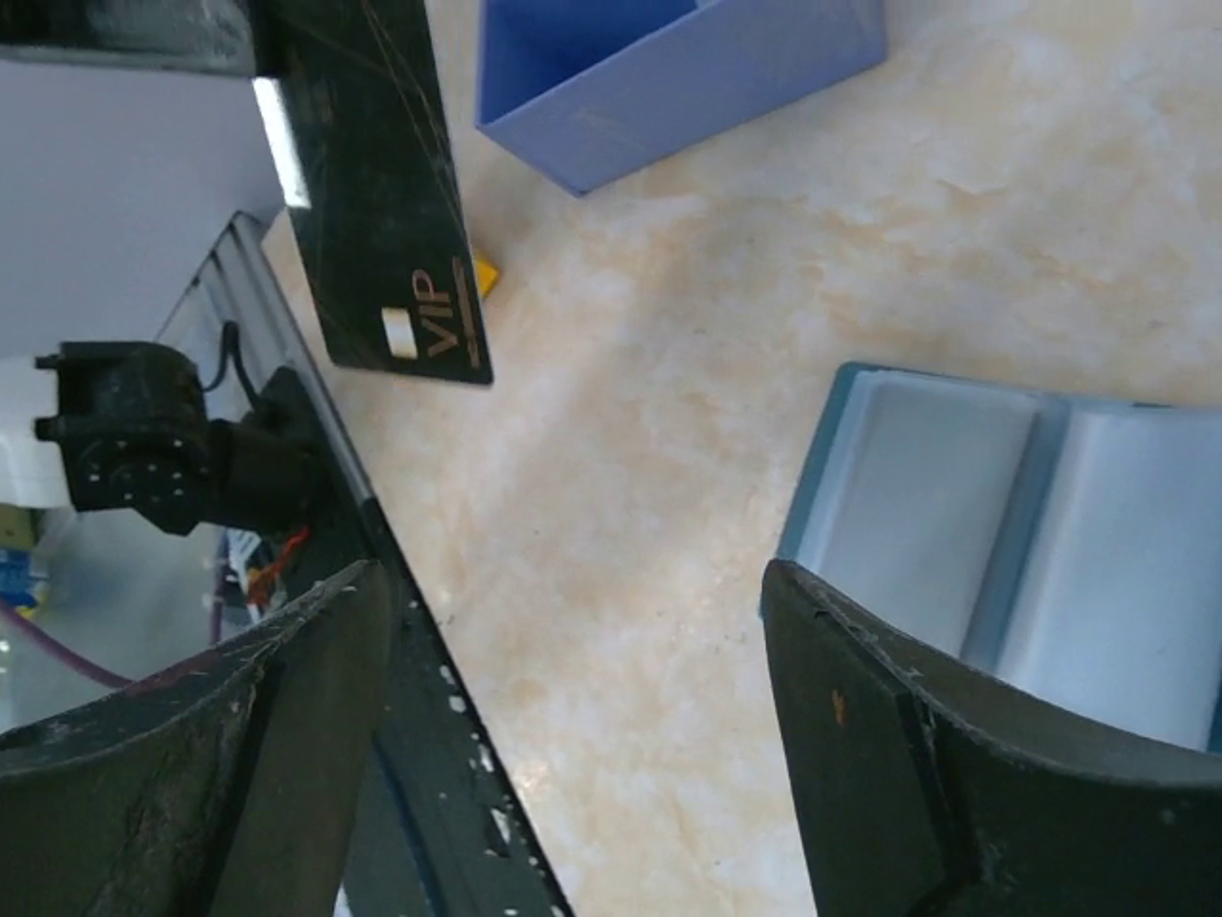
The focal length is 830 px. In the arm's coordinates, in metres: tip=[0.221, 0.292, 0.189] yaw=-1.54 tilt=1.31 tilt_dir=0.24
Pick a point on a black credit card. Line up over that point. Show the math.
Black credit card: at (375, 209)
Where the gripper would land: (899, 674)
Gap right in the image ≈ -0.037 m
Gap up in the image ≈ 0.082 m
Image right, in the arm's axes = (cos(yaw), sin(yaw)) = (cos(-1.54), sin(-1.54)) = (0.031, -1.000)
Image up, in the arm's axes = (-sin(yaw), cos(yaw)) = (1.000, 0.031)
Move = gap right * image right + gap up * image up = -0.037 * (0.031, -1.000) + 0.082 * (1.000, 0.031) = (0.081, 0.040) m
New position = tip + move = (0.221, 0.292) + (0.081, 0.040) = (0.302, 0.332) m
Length of the move = sqrt(0.081^2 + 0.040^2) = 0.090 m
Already lined up (within 0.02 m)? 0.090 >= 0.02, so no
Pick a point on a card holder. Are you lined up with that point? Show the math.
Card holder: at (1077, 535)
Where the gripper would land: (899, 674)
Gap right in the image ≈ 0.063 m
Gap up in the image ≈ 0.033 m
Image right, in the arm's axes = (cos(yaw), sin(yaw)) = (cos(-1.54), sin(-1.54)) = (0.031, -1.000)
Image up, in the arm's axes = (-sin(yaw), cos(yaw)) = (1.000, 0.031)
Move = gap right * image right + gap up * image up = 0.063 * (0.031, -1.000) + 0.033 * (1.000, 0.031) = (0.035, -0.062) m
New position = tip + move = (0.221, 0.292) + (0.035, -0.062) = (0.256, 0.230) m
Length of the move = sqrt(0.035^2 + (-0.062)^2) = 0.071 m
Lined up (within 0.02 m)? 0.071 >= 0.02, so no
